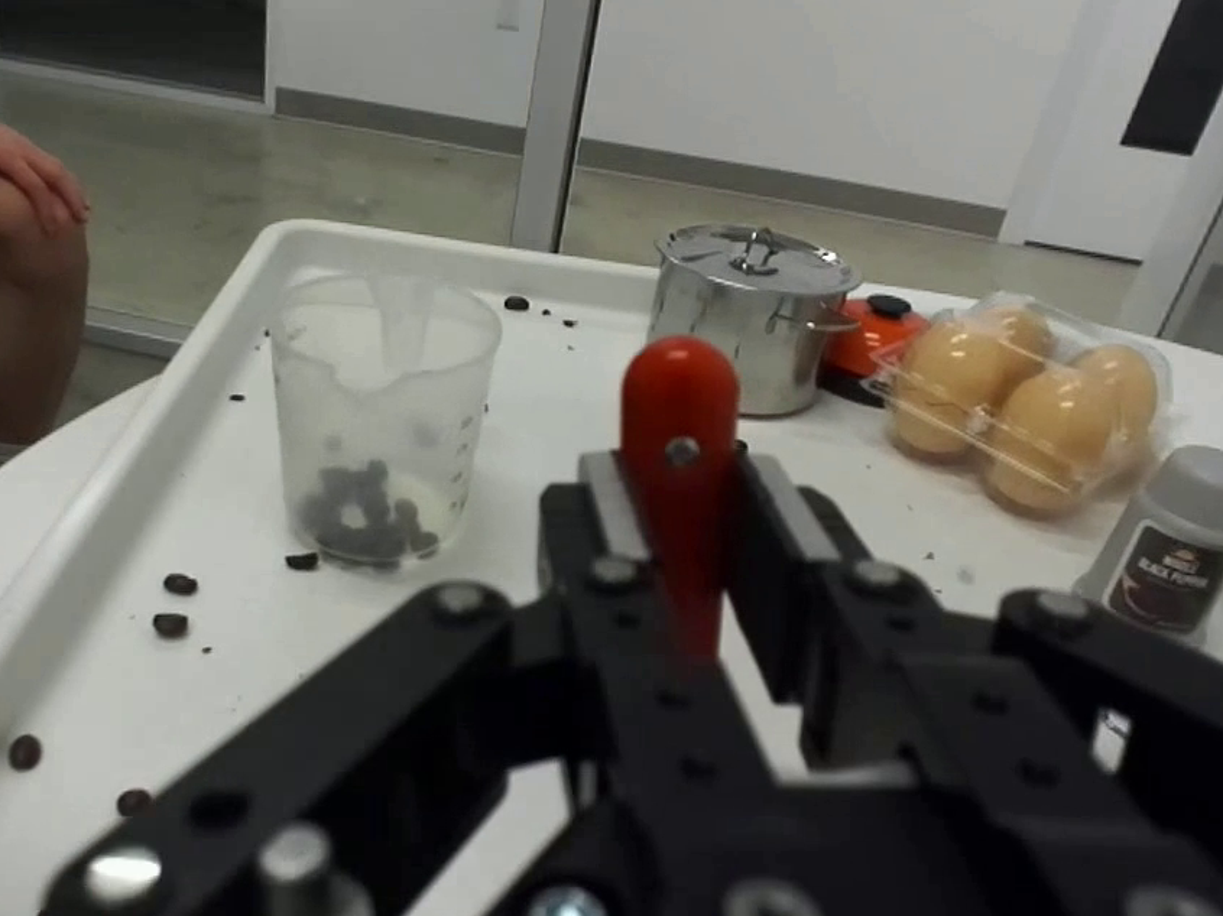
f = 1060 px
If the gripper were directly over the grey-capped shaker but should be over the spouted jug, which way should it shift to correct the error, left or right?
left

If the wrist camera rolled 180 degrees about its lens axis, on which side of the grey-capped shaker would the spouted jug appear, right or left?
right

